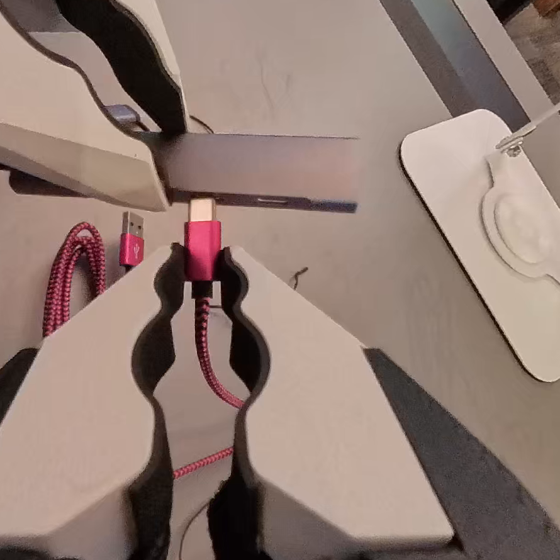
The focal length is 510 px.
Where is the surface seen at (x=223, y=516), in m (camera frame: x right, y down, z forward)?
(-0.030, 0.118, 0.245)

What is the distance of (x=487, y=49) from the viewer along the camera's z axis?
58.0 centimetres

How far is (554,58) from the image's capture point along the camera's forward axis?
8.123 ft

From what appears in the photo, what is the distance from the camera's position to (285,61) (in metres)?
0.401

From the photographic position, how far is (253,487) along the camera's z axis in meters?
0.070

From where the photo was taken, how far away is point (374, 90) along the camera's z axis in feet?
1.469

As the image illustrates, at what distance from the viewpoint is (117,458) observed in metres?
0.069

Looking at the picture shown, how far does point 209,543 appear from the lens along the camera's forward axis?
24.1 cm

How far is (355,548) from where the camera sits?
0.064m

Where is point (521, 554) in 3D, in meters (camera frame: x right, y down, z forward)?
(0.028, 0.034, 0.066)

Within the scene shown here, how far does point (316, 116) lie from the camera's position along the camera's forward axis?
1.305 feet

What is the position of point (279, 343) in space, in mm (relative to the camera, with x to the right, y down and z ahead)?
(-1, 12, 96)
